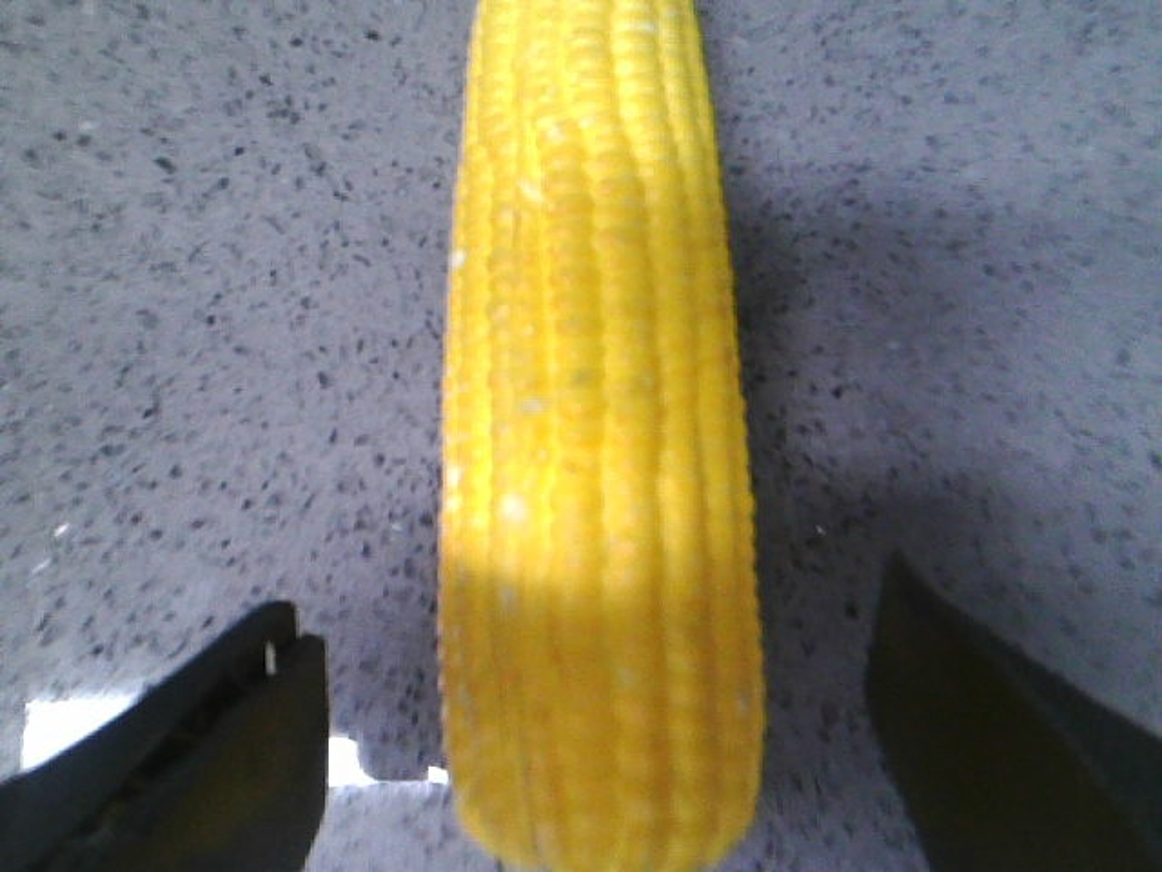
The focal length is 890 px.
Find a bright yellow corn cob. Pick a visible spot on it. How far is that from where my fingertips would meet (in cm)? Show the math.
Where the fingertips would meet: at (598, 660), depth ≈ 11.7 cm
Bright yellow corn cob: at (603, 662), depth ≈ 12.7 cm
Forward = object depth - fingertip depth = 12.7 - 11.7 = 1.0 cm
Right of the fingertips ≈ 0.1 cm
Down from the fingertips ≈ 0.3 cm
Distance = sqrt(forward^2 + right^2 + down^2) = sqrt(1.0^2 + 0.1^2 + 0.3^2) = 1.0 cm
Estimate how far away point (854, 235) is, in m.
0.184
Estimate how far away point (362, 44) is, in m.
0.188
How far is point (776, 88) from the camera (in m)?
0.188
